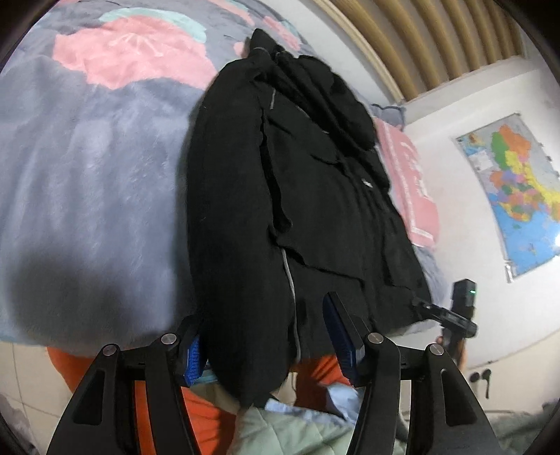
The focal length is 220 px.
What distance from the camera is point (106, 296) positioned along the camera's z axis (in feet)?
0.22

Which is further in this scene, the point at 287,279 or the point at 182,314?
the point at 287,279

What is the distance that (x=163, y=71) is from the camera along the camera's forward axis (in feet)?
0.41

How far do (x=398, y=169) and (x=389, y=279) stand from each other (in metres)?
0.72

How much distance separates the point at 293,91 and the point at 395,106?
1.17m

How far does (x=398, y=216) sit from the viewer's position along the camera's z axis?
48.0 centimetres

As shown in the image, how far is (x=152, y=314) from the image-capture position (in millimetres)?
82

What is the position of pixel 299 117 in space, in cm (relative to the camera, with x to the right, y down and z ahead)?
(3.5, -16.7, 26.4)

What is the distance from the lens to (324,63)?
335 mm

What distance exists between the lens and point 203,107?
5.31 inches

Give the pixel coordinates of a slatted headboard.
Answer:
(427, 39)

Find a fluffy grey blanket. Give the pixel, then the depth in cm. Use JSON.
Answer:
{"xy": [98, 167], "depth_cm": 7.7}

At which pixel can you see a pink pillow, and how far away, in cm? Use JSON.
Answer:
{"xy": [416, 189], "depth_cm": 76.4}

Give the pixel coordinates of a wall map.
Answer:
[514, 189]

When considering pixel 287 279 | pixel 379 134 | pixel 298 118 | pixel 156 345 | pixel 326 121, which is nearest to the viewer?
pixel 156 345

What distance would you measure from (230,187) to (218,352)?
85 mm

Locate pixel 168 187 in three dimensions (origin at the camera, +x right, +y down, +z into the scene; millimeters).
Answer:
(-58, -27, 105)

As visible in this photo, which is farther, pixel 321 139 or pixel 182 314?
pixel 321 139

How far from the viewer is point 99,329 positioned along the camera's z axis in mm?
62

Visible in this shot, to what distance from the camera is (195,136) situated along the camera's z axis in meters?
0.12
